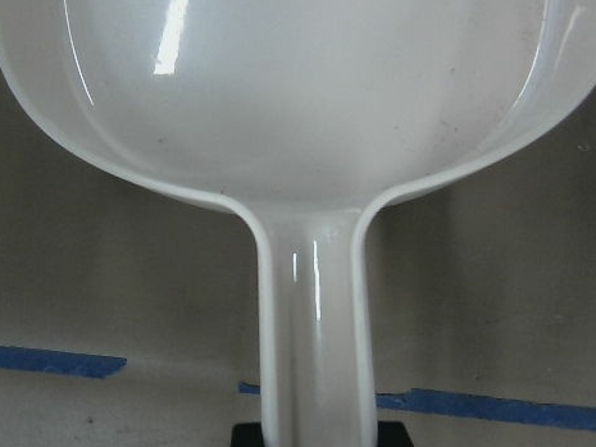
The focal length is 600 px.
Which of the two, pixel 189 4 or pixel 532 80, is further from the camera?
pixel 189 4

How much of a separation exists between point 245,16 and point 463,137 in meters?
0.110

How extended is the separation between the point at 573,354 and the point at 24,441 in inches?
9.65

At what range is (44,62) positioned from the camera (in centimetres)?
23.5

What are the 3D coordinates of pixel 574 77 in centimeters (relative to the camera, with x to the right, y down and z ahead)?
(9.9, -5.2, 21.9)

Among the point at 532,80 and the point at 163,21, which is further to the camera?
the point at 163,21

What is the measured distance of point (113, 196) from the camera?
26.6 cm

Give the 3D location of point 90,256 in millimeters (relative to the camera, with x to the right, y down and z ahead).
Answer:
(-93, 15, 264)

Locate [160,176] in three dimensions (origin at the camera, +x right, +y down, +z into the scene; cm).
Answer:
(-5.7, -2.0, 24.7)

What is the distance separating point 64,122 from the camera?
22.0cm

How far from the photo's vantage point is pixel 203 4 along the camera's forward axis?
270 mm

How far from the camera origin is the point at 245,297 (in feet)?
0.864

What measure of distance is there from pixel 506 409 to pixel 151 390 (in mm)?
156

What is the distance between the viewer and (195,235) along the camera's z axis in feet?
0.869

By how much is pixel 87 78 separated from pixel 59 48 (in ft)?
0.053

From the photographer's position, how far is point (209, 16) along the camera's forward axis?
0.269m

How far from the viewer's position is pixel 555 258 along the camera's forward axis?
0.264 meters

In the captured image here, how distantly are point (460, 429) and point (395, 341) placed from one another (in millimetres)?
47

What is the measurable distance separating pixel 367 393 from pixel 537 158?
159 mm

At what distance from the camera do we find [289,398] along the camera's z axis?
0.162 meters
